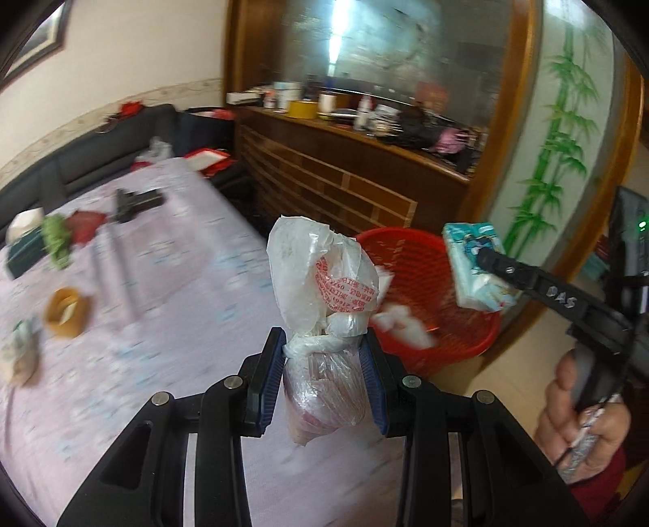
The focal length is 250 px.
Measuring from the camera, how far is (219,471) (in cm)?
4.0

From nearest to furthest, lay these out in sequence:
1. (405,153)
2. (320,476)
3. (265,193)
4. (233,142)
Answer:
1. (320,476)
2. (405,153)
3. (265,193)
4. (233,142)

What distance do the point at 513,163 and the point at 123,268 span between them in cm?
78.3

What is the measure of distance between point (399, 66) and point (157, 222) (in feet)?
2.377

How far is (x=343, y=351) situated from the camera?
9.9cm

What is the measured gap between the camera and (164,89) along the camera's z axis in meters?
1.014

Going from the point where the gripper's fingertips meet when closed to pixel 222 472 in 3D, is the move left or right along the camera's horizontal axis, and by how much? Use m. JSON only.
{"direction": "left", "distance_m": 0.023}

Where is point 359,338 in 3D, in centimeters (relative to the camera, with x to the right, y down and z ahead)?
(1.5, 2.9, 10.3)

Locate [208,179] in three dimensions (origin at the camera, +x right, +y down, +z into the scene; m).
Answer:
(-0.499, -0.392, 0.950)

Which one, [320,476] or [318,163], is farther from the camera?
[318,163]

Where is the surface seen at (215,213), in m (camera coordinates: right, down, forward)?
(-0.179, -0.094, 0.381)

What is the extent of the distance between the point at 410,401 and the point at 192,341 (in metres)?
0.222

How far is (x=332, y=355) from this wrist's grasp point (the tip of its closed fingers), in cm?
3.4

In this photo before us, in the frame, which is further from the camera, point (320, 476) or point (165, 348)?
point (165, 348)

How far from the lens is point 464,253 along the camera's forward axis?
0.539 ft

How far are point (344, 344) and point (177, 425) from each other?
0.231 feet

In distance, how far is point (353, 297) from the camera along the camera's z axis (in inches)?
3.68

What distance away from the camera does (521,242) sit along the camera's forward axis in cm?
48.0

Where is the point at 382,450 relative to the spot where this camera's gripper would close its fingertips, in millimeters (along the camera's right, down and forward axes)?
(49, 116, 33)

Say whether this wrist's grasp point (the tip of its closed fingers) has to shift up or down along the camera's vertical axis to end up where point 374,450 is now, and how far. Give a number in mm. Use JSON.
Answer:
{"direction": "down", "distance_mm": 115}

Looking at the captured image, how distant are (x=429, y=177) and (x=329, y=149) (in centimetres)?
29.4

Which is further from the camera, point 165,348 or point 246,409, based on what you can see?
point 165,348

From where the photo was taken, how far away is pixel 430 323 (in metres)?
0.347

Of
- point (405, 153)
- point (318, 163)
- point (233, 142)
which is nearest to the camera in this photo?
point (405, 153)

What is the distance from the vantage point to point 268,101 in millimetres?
793

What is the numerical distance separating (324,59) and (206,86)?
3.395 feet

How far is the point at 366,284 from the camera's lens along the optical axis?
3.67 inches
